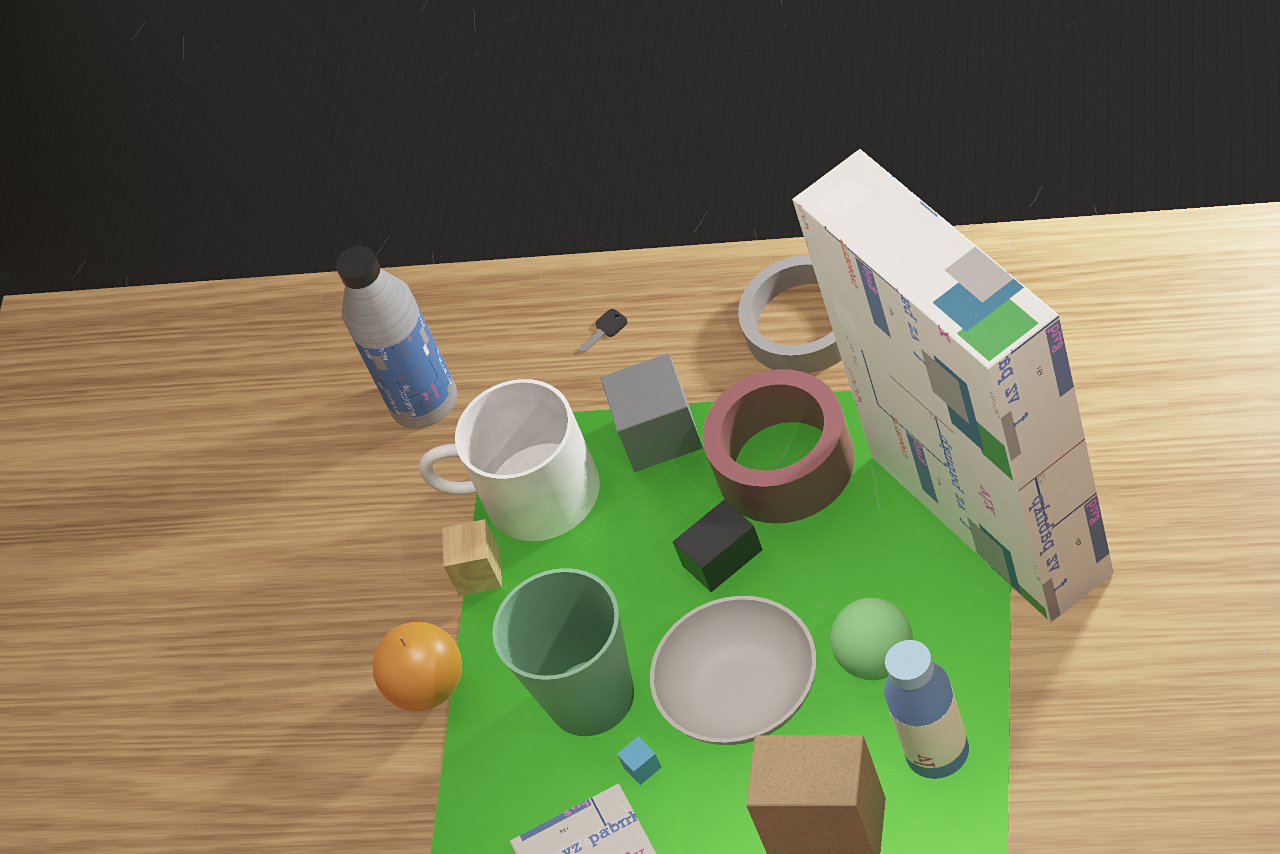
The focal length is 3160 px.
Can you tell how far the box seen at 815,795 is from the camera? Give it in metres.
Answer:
2.05 m, roughly.
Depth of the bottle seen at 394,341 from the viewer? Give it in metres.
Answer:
Depth: 2.33 m.
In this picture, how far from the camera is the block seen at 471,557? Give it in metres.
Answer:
It's 2.28 m away.
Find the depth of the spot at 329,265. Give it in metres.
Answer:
About 3.82 m from the camera.
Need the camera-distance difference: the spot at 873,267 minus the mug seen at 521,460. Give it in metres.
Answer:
-0.35 m, approximately.
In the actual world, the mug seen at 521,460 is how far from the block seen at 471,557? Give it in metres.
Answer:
Looks like 0.12 m.
